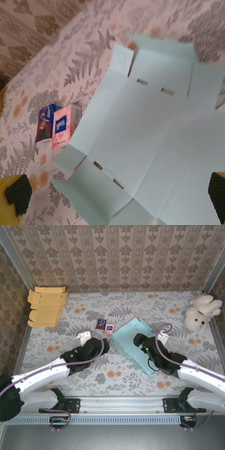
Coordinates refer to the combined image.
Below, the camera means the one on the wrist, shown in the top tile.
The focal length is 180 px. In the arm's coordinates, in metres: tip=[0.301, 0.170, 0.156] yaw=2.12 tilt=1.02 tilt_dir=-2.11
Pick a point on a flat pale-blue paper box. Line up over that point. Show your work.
Flat pale-blue paper box: at (154, 126)
Spot straight below the gripper: (198, 186)
Offset right in the image ≈ -0.044 m
Offset up in the image ≈ 0.078 m
Image right, in the arm's axes = (cos(yaw), sin(yaw)) = (cos(2.12), sin(2.12)) = (-0.522, 0.853)
Image up, in the arm's axes = (-sin(yaw), cos(yaw)) = (-0.853, -0.522)
Move = offset right × image right + offset up × image up = -0.044 × (-0.522, 0.853) + 0.078 × (-0.853, -0.522) = (-0.044, -0.078) m
New position = tip + move = (0.301, 0.170) + (-0.044, -0.078) = (0.257, 0.092) m
Length of the move = √((-0.044)² + (-0.078)²) = 0.090 m
Lined up to begin with (within 0.02 m)? 0.090 ≥ 0.02, so no
